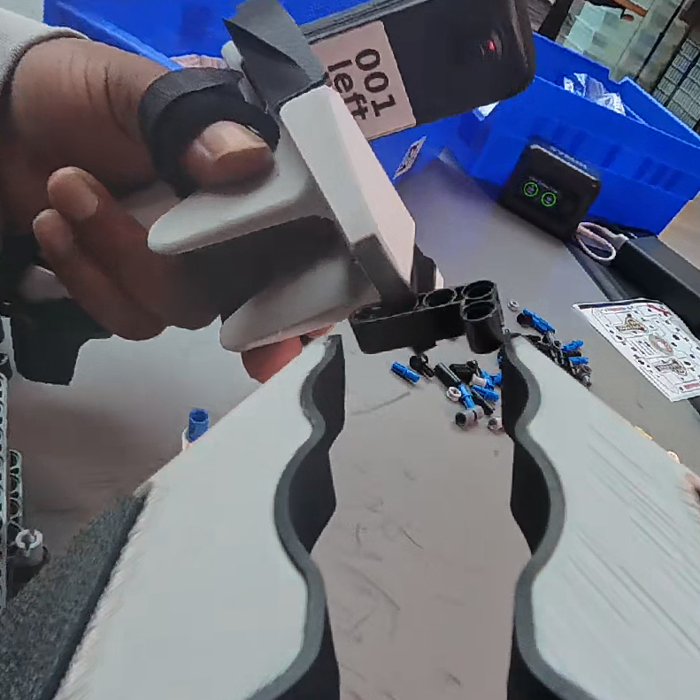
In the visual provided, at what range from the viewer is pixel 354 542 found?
0.899ft

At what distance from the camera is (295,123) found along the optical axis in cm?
17.7

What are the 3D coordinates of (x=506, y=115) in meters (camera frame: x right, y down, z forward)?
(0.140, -0.199, 0.625)

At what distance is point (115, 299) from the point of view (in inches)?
9.15

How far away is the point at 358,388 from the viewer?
13.90 inches

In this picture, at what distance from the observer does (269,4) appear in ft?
0.69

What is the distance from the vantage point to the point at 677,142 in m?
0.69

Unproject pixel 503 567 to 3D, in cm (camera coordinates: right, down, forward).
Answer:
(6.7, 9.4, 29.1)

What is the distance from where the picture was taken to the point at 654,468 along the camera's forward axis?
0.09 m

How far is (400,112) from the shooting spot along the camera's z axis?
282mm

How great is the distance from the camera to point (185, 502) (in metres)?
0.09
